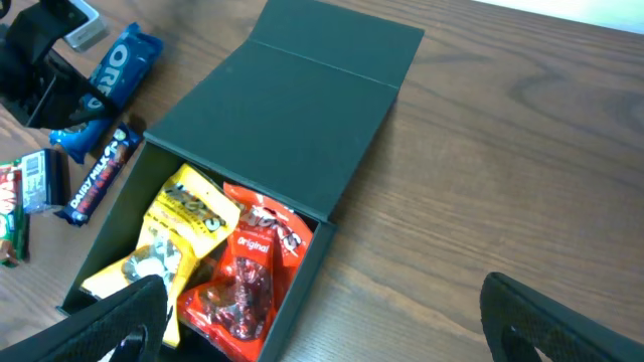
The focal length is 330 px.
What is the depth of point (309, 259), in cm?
28.3
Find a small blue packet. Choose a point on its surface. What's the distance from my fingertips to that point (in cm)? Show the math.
Where the fingertips would meet: at (318, 299), depth ≈ 9.5 cm
Small blue packet: at (78, 209), depth ≈ 39.5 cm
Forward = object depth − fingertip depth = 39.5 − 9.5 = 30.0 cm
Right of the fingertips ≈ -29.3 cm
Down from the fingertips ≈ 0.2 cm
Distance = √(forward² + right² + down²) = √(30.0² + (-29.3)² + 0.2²) = 41.9 cm
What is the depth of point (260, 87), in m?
0.354
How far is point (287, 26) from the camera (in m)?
0.402
